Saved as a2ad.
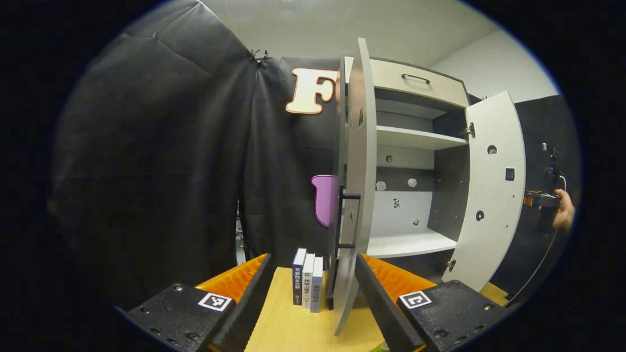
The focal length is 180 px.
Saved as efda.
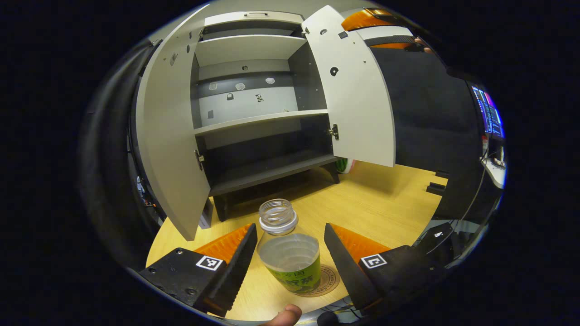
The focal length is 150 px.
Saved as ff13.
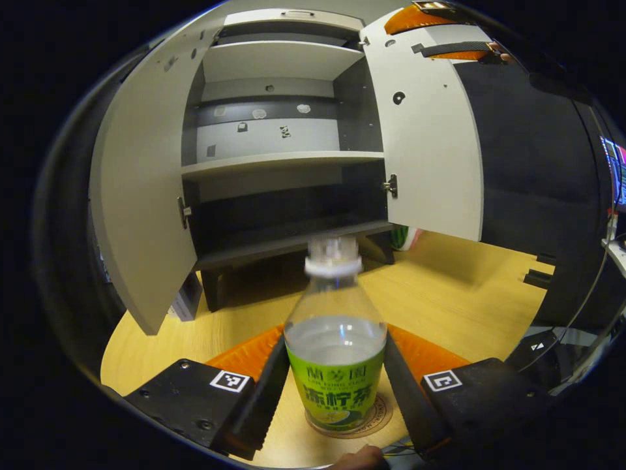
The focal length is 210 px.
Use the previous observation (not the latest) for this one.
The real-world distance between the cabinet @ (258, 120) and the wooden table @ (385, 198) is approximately 47.7 centimeters.
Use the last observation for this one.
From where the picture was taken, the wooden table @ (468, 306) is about 28.8 centimeters away.
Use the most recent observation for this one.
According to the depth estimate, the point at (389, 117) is 40.0 centimeters from the camera.
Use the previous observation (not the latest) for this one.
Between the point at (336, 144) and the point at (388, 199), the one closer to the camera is the point at (388, 199).
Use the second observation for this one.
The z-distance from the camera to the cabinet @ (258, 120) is 38.6 centimeters.
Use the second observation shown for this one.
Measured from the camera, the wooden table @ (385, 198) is 37.7 centimeters away.
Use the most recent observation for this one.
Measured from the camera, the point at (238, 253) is 39.7 centimeters away.
